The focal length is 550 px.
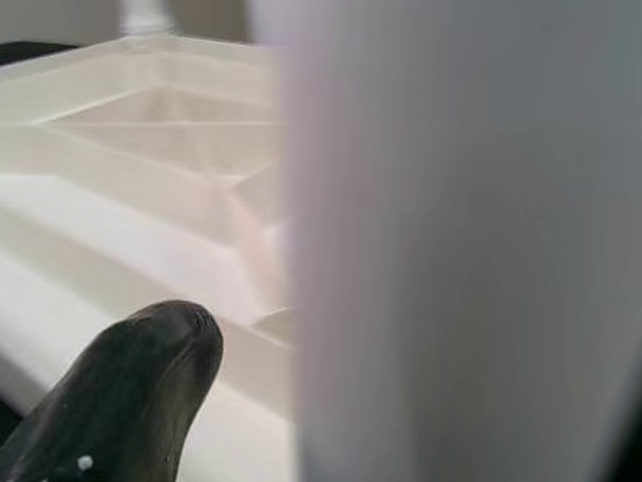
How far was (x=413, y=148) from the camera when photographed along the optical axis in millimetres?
52

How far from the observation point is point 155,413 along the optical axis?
0.223ft

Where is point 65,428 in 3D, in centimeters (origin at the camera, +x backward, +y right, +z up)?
(-5.9, -2.8, -2.1)

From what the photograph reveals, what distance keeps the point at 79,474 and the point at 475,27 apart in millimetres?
58

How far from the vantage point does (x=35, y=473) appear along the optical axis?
0.056m

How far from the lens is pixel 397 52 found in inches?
1.93

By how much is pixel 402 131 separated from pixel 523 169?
1.2 centimetres

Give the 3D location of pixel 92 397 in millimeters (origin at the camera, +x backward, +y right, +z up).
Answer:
(-63, -27, -18)

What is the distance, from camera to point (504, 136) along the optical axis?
5.0cm

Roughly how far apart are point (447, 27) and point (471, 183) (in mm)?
14

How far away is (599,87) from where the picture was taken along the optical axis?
4.8cm

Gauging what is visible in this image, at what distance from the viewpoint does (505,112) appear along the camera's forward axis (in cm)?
4.9

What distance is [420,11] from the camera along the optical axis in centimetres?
4.8

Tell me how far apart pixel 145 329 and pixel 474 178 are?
0.050 metres

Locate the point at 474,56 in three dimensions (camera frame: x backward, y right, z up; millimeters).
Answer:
(-47, 13, 16)

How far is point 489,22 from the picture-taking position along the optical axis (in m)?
0.047

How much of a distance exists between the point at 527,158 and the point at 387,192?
0.013 metres
